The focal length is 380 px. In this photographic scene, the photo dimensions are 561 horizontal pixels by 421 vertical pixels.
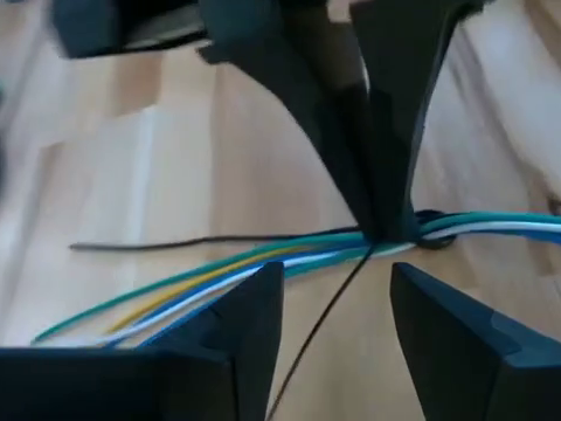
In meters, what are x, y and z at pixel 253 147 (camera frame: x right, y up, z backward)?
(-0.013, 0.030, -0.186)

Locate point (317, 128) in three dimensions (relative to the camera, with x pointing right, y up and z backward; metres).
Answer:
(0.011, 0.024, -0.109)

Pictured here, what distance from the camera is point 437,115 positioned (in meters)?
0.156

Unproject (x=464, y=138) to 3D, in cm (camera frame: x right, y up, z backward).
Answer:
(7.4, 2.9, -14.6)

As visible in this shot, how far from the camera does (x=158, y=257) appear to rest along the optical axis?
0.581 ft

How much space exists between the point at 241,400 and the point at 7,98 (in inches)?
13.16

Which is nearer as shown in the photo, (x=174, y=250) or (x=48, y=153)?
(x=174, y=250)

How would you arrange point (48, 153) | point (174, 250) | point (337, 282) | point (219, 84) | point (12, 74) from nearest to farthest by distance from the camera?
point (337, 282)
point (174, 250)
point (219, 84)
point (48, 153)
point (12, 74)

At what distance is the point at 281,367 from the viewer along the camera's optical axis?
0.073m

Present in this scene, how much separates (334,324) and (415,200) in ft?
0.183

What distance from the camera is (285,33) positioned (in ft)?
0.298

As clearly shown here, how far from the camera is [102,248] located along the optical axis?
19.3 centimetres

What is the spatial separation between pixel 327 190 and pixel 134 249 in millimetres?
97

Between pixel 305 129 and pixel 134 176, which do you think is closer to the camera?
pixel 305 129

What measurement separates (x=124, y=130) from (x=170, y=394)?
8.58 inches

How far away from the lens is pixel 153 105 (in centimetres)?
22.9

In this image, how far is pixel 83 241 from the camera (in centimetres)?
20.0

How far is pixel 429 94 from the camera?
0.098 meters

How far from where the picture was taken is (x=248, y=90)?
8.07 inches

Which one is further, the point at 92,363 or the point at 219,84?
the point at 219,84

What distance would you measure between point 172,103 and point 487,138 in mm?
168

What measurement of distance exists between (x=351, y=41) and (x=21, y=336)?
0.197 metres

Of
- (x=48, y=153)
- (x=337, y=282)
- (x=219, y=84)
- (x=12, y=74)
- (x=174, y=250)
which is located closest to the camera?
(x=337, y=282)
